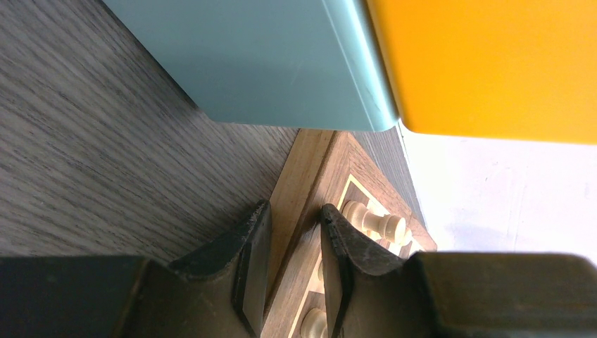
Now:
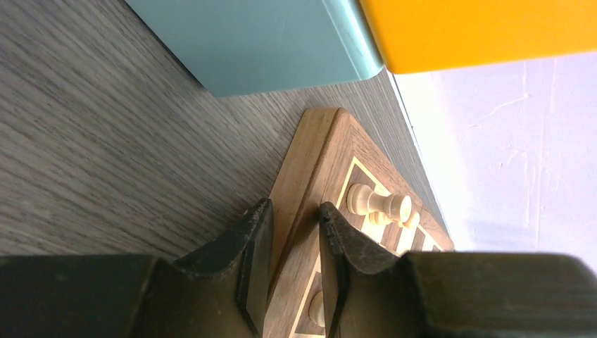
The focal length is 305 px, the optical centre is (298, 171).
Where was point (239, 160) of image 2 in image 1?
[233, 181]
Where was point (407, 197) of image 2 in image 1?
[402, 218]
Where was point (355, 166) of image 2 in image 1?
[351, 183]
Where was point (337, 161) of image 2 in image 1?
[334, 180]
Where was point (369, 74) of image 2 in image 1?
[383, 128]
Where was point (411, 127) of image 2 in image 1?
[402, 138]
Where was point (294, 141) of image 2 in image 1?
[289, 159]
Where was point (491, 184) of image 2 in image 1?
[474, 196]
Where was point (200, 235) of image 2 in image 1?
hidden
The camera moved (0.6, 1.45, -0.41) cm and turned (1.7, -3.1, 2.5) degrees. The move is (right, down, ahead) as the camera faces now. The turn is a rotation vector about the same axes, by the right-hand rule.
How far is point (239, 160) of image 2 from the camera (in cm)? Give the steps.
In image 1: (233, 181)
Lens distortion: small
Corrected for the turn = (233, 181) rotated by (-1.7, 3.1, -2.5) degrees = (251, 192)
Shift in y = 192 - 160 = 32 px
Pixels from centre = 192 - 171 = 21 px
Depth = (focal length * move down - pixels from centre * move ahead) / shift = (305 * 1.45 - 21 * (-0.41)) / 32 = (442.25 - (-8.61)) / 32 = 450.86 / 32 = 14.1 cm
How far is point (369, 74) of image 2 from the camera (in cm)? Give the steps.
In image 1: (383, 128)
Lens distortion: small
Corrected for the turn = (383, 128) rotated by (-1.7, 3.1, -2.5) degrees = (399, 132)
Shift in y = 132 - 74 = 58 px
Pixels from centre = 132 - 171 = -39 px
Depth = (focal length * move down - pixels from centre * move ahead) / shift = (305 * 1.45 - (-39) * (-0.41)) / 58 = (442.25 - 15.99) / 58 = 426.26 / 58 = 7.3 cm
